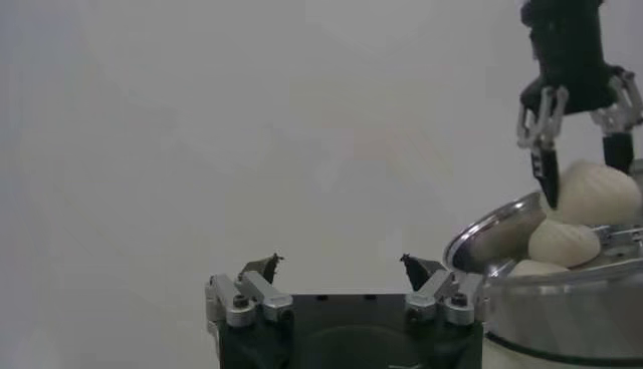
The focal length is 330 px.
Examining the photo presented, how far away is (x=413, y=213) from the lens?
63.0cm

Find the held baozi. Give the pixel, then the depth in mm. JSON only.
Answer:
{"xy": [597, 190], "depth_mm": 279}

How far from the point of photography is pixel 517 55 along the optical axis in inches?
25.36

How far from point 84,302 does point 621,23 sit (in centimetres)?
114.8

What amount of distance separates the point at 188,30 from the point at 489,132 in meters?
0.603

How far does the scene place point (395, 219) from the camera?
628 millimetres

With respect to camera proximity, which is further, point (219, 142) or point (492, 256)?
point (219, 142)

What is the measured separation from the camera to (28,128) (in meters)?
0.574

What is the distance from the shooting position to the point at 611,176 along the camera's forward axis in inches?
11.05

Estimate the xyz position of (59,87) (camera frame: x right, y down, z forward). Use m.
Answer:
(-0.468, -0.175, 0.581)

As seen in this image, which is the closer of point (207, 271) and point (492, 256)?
point (492, 256)

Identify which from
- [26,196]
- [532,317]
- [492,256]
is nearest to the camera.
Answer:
[532,317]

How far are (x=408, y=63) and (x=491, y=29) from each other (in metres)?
0.182

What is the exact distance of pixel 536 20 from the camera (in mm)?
287

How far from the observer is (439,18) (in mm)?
638

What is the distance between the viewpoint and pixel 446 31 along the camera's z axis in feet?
2.095

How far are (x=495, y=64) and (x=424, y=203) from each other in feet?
1.006

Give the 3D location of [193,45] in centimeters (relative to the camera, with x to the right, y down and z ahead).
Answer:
(-24.0, -25.9, 60.6)
